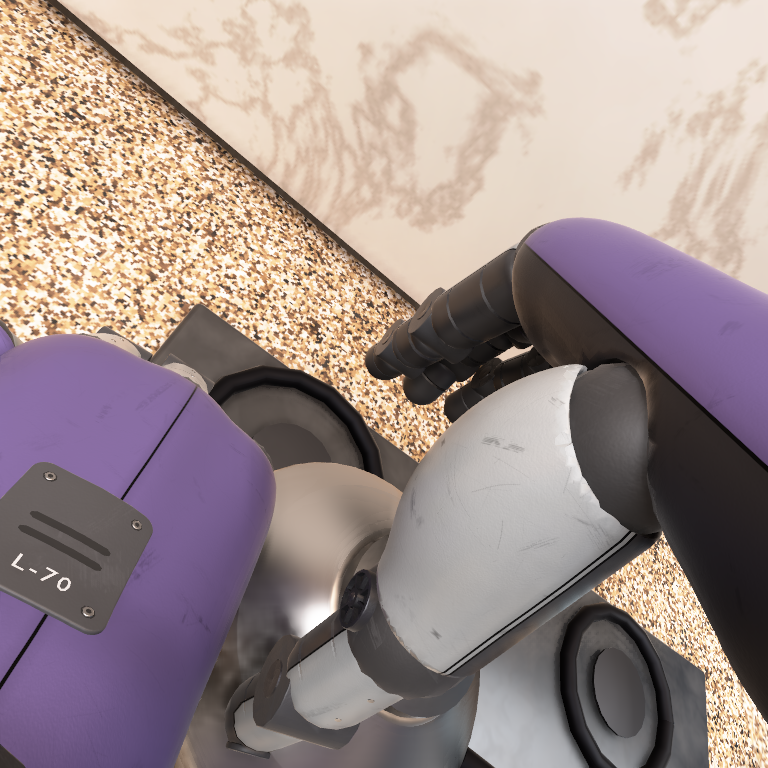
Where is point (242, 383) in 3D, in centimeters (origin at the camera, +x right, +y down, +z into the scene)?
(-14.1, -0.1, 57.7)

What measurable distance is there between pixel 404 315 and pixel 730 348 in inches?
27.50

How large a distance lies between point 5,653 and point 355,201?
66.2cm

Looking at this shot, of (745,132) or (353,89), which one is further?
(353,89)

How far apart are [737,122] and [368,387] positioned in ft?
1.488

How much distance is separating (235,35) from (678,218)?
50.0cm

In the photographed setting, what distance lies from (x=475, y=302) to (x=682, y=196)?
461 mm

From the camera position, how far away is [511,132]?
591 millimetres

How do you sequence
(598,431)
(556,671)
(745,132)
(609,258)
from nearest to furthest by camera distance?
(598,431) < (609,258) < (745,132) < (556,671)

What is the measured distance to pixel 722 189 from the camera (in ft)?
1.862

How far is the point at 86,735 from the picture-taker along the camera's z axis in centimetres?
10.7

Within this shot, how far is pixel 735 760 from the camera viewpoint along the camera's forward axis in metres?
0.831

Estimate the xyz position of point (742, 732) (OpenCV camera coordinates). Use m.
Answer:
(0.536, 0.521, 0.867)

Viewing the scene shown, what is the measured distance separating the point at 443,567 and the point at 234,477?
9.1 centimetres

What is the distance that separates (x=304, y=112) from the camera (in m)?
0.645

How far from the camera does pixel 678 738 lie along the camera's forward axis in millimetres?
761

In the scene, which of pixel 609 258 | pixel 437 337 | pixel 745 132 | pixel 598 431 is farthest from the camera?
pixel 745 132

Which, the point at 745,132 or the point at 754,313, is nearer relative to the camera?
the point at 754,313

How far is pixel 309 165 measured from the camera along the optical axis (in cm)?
69.2

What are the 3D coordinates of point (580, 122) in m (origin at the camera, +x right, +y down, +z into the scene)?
(0.191, -0.254, 0.564)

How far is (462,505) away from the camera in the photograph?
0.133 metres

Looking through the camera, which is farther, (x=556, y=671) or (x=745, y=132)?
(x=556, y=671)

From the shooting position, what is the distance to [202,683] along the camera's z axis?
0.146 m
